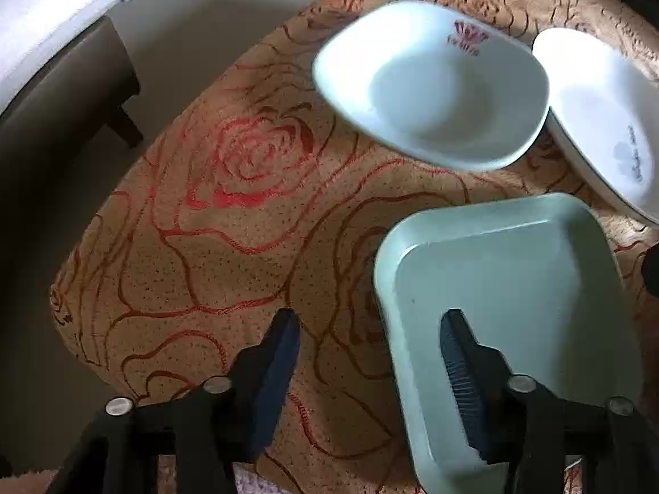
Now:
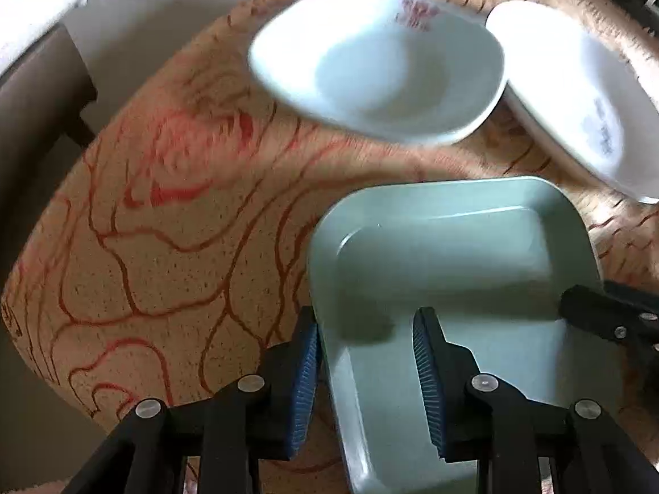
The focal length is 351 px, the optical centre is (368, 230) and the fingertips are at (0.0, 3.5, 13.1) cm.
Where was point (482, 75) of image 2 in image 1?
[527, 103]
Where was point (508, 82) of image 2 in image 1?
[550, 108]
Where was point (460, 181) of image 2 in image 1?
[502, 201]
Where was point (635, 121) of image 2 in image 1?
out of view
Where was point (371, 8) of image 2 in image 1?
[424, 30]
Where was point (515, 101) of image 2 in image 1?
[556, 126]
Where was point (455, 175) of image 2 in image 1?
[497, 196]
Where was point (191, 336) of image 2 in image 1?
[252, 332]
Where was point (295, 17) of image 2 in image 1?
[356, 35]
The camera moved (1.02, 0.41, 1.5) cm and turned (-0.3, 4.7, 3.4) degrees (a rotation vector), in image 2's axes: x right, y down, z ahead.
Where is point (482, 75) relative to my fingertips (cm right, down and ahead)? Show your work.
Match in image 1: (527, 103)
Lens distortion: large, but it mostly cancels out here
With the camera's turn undone = (527, 103) rotated by (0.3, -4.7, -3.4) degrees = (486, 97)
Disparity in y = 97 - 75 = 22 px
Pixels from centre = 97 - 230 = -133 px
Depth = (focal length * move down - pixels from centre * move ahead) / disparity = (351 * 0.41 - (-133) * 1.5) / 22 = (143.91 - (-199.5)) / 22 = 343.41 / 22 = 15.6 cm
Right of the camera ~ 5.7 cm
Down from the camera ~ -7.7 cm
Offset = (right, down, depth) - fingertips = (5.7, -7.7, 15.6) - (0.0, 3.5, 13.1) = (5.7, -11.2, 2.5) cm
Between the fingers? no
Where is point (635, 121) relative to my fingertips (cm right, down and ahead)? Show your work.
Match in image 1: out of view, so can't triangulate
Estimated depth ~ 21.0 cm
Right of the camera ~ 21.4 cm
Down from the camera ~ -8.7 cm
Offset = (right, down, depth) - fingertips = (21.4, -8.7, 21.0) - (0.0, 3.5, 13.1) = (21.4, -12.2, 7.9) cm
Between the fingers? no
